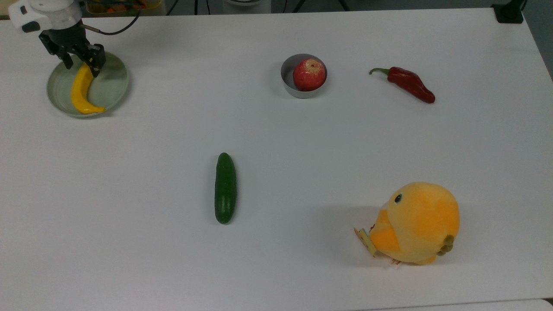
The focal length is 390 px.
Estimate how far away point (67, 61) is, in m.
0.932
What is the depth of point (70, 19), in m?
0.774
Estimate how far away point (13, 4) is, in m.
0.757
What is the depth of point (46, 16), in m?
0.747
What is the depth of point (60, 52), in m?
0.887
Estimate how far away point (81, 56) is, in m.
0.880
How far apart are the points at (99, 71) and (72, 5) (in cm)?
20.4
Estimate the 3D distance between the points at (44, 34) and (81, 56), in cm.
8.9
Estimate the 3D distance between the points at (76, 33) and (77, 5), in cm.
6.5
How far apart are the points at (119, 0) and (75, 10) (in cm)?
10.9
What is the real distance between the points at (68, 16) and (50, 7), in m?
0.038
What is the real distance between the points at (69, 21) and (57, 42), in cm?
7.4
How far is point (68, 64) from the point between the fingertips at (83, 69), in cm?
3.4
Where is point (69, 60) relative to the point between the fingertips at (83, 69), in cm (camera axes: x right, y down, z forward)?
-2.7, -1.9, -1.6
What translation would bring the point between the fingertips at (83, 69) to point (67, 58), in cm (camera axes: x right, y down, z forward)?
-2.7, -2.0, -2.5
